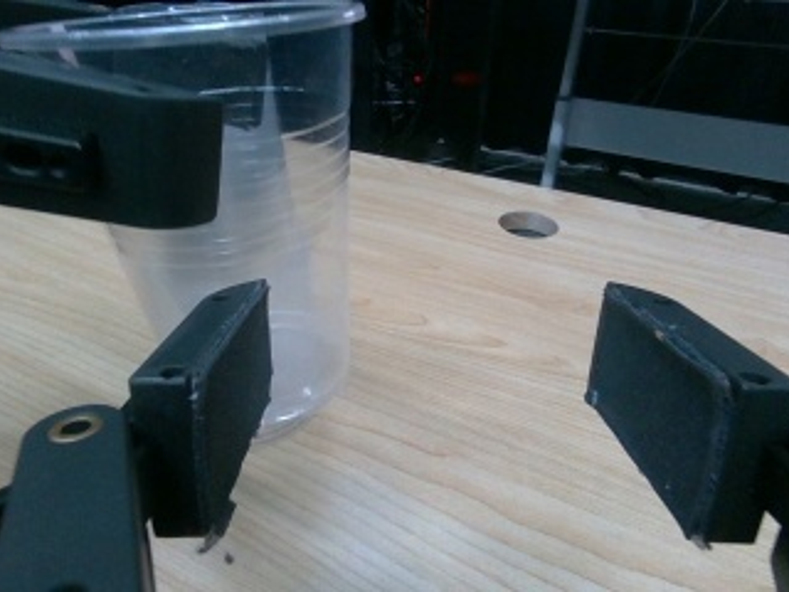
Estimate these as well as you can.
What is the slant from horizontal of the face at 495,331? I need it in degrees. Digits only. 0
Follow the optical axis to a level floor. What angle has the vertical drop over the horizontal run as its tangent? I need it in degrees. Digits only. 34
